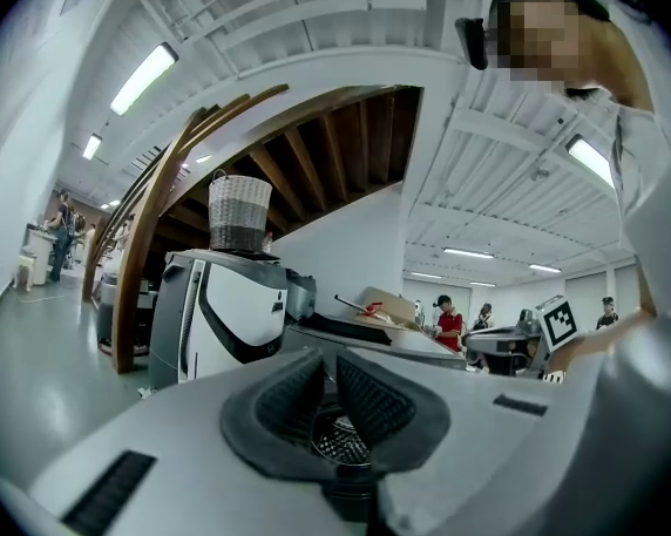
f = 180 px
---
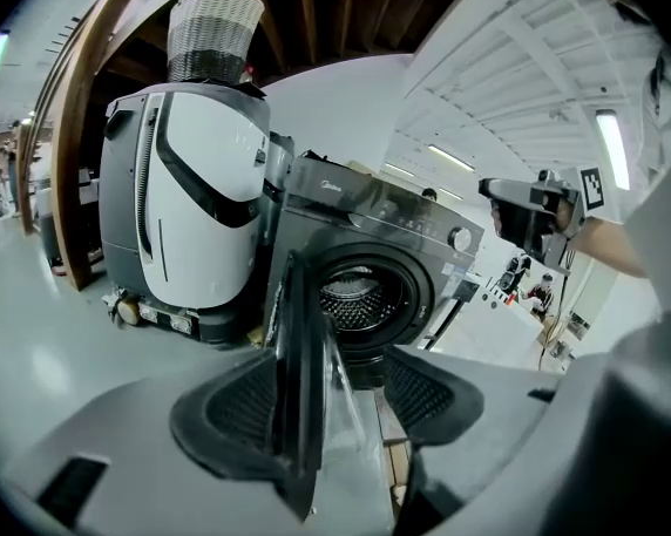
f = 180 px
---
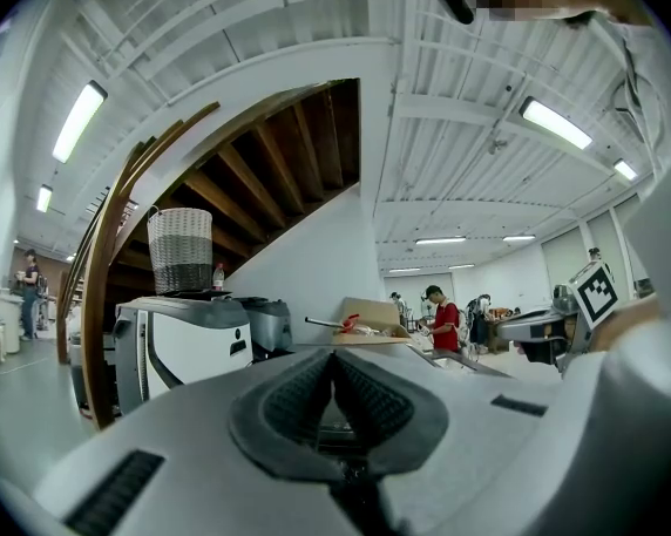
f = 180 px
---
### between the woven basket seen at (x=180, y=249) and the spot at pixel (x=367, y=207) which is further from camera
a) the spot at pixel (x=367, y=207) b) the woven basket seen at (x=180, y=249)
a) the spot at pixel (x=367, y=207)

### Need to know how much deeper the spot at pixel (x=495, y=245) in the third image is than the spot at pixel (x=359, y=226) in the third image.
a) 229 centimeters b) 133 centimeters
a) 229 centimeters

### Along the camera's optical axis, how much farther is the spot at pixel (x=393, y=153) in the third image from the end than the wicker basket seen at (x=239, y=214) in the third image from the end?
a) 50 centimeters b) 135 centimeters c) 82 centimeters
c) 82 centimeters

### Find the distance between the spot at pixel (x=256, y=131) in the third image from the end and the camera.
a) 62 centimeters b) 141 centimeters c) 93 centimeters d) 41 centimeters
c) 93 centimeters

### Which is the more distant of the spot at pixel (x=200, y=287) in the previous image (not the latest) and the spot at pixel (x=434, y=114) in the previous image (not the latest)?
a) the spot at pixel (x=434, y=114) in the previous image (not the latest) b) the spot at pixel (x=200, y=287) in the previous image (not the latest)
a) the spot at pixel (x=434, y=114) in the previous image (not the latest)

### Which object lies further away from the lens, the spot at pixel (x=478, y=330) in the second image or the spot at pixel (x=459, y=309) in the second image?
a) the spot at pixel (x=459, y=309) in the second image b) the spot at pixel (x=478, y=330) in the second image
b) the spot at pixel (x=478, y=330) in the second image

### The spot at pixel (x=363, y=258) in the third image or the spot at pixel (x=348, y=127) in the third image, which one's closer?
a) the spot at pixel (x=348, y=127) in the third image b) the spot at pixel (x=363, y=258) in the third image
a) the spot at pixel (x=348, y=127) in the third image

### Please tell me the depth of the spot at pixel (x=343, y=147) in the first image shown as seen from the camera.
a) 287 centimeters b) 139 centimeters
b) 139 centimeters

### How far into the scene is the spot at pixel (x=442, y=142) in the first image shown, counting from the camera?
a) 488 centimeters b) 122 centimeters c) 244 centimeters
b) 122 centimeters

